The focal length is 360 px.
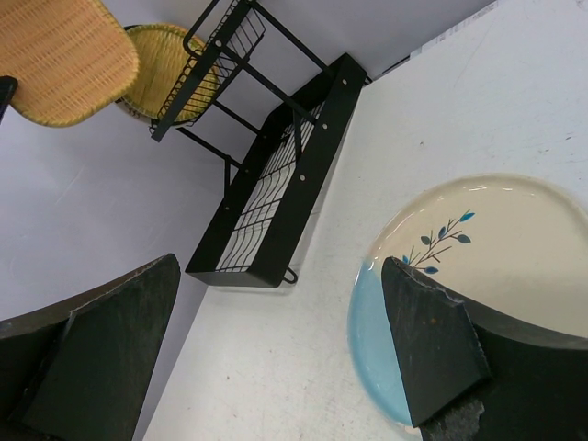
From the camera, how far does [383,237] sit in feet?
1.196

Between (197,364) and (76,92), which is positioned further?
(197,364)

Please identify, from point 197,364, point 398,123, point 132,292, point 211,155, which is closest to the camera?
point 132,292

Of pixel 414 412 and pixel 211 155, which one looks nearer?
pixel 414 412

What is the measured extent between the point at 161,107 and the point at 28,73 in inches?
7.29

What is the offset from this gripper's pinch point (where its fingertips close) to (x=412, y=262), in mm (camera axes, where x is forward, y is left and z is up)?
(174, -113, -16)

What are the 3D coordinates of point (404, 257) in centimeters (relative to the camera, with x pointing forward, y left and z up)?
(33.4, -10.2, -3.0)

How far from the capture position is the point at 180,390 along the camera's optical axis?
25.07 inches

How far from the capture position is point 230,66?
0.678m

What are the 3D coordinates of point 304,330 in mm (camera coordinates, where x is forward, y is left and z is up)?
(422, -12, -122)

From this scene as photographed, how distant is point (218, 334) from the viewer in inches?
24.23

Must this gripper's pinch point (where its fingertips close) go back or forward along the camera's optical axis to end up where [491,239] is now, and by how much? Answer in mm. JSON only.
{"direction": "forward", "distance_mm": 120}

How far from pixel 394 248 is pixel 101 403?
0.977 feet

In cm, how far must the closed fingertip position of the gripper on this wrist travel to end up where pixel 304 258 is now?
34.9

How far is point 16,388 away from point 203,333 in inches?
25.27

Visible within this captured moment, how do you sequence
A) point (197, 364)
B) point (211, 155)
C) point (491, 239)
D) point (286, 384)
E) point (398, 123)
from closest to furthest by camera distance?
point (491, 239), point (286, 384), point (398, 123), point (197, 364), point (211, 155)

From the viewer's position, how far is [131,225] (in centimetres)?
74.3

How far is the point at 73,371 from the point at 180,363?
2.245 feet

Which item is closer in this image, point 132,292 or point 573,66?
point 132,292

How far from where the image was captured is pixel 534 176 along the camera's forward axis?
0.272m

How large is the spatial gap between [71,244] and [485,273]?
70.9 cm

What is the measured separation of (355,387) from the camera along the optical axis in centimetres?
32.1

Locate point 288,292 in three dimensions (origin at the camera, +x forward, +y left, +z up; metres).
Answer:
(0.490, 0.007, -0.091)

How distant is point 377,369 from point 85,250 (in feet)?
2.050

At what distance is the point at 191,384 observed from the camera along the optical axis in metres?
0.612

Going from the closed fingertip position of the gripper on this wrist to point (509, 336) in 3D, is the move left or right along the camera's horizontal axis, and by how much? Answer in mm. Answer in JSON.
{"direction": "right", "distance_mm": 48}

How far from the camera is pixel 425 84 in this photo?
45.0cm
